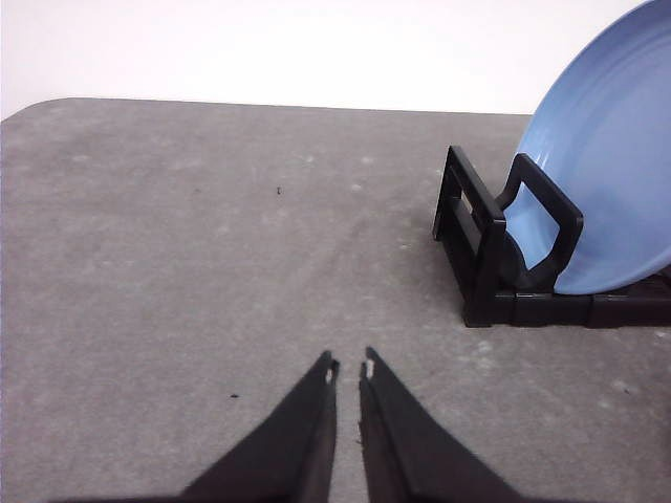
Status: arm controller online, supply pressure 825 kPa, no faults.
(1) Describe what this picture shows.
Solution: A light blue plate rests in a black rack at the right of a mostly bare, grey-brown surface, with dark gripper fingers at the bottom.
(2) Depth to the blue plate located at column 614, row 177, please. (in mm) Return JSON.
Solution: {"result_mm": 328}
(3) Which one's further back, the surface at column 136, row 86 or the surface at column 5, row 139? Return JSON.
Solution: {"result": "surface at column 136, row 86"}
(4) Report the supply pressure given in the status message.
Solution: The supply pressure is 825 kPa.
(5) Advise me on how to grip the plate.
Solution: Pinch its exposed rim gently.
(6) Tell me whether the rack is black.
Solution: Yes, the rack is black.
